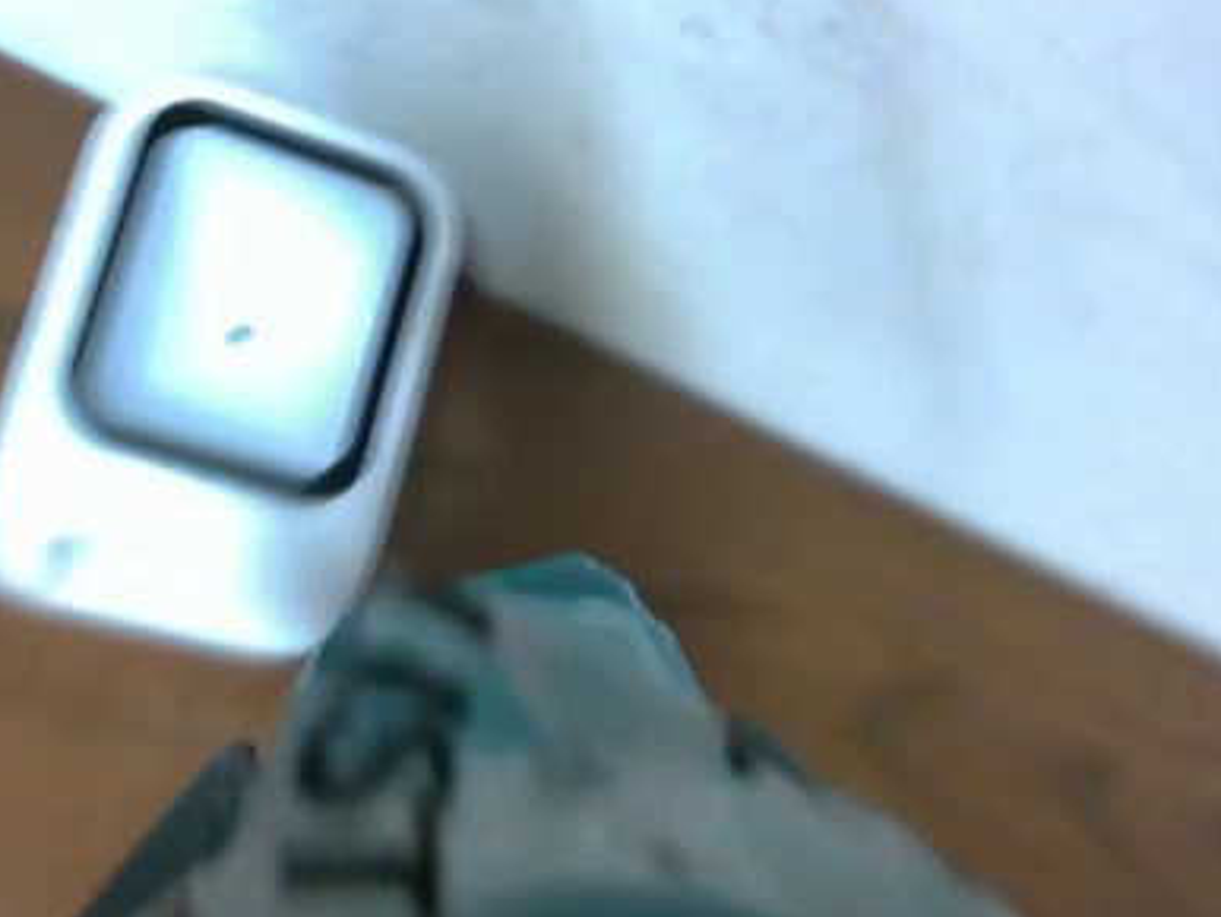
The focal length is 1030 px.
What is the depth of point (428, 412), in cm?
33.4
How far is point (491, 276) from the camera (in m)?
0.354
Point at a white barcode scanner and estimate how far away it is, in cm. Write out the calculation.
Location: (207, 412)
Opposite edges: (28, 315), (411, 436)
Span in the image = √((411 − 28)² + (436 − 315)²) = 402 px
Physical span ≈ 9.0 cm
Distance = focal length × physical span ÷ span in the image = 1030 × 9.0 ÷ 402 = 23.1 cm
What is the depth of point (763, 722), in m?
0.333
